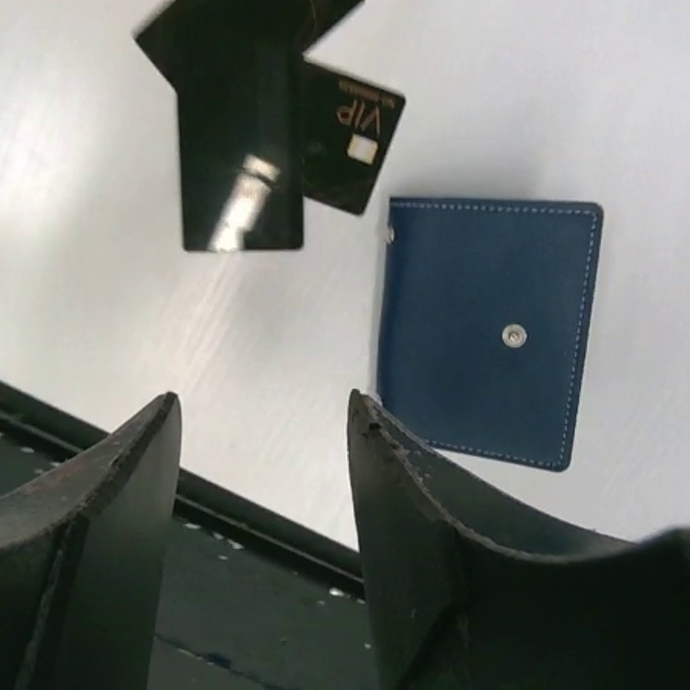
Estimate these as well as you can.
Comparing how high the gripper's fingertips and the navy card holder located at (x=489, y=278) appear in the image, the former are lower.
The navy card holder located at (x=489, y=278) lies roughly 12.5 cm from the fingertips.
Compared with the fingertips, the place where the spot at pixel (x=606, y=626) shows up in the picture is lower.
